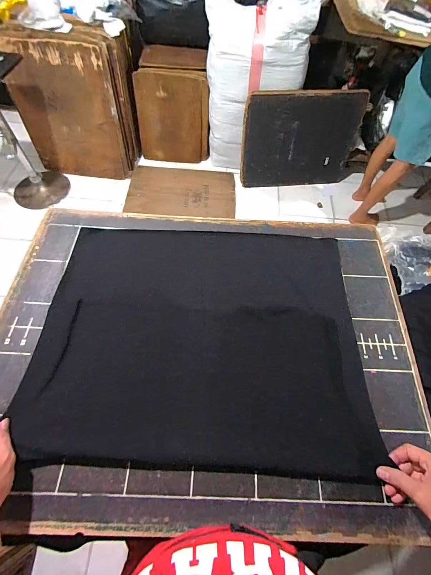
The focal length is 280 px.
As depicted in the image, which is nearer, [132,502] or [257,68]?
[132,502]

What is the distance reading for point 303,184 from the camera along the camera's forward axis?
215.3cm

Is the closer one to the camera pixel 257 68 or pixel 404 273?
pixel 404 273

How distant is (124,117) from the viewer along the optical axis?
1.91 metres

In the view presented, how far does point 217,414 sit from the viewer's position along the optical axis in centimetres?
48.2

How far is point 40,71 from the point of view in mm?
1658

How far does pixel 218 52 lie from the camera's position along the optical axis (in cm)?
160.0

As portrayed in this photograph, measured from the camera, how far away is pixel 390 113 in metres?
1.81

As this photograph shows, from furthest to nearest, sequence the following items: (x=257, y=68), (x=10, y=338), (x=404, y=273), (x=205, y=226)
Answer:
(x=257, y=68) → (x=404, y=273) → (x=205, y=226) → (x=10, y=338)

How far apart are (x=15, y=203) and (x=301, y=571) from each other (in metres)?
2.48

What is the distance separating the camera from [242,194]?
6.840ft

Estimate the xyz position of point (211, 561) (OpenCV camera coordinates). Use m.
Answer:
(-0.004, 0.309, 0.322)

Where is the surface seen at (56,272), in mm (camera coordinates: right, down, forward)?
(-334, -32, 599)

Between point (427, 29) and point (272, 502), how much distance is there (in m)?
2.33

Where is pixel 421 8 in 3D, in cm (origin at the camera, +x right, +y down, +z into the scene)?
(114.5, -154.8, 150.5)

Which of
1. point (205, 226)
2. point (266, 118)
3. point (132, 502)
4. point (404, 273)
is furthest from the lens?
point (266, 118)

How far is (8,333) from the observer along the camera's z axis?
0.53 m

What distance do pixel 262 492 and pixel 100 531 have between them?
0.785 ft

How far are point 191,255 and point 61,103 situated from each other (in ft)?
6.08

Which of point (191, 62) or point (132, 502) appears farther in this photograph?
point (191, 62)

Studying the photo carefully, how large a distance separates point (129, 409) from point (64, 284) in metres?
0.29

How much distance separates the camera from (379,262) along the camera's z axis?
0.62 m

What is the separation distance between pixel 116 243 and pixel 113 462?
16.47 inches
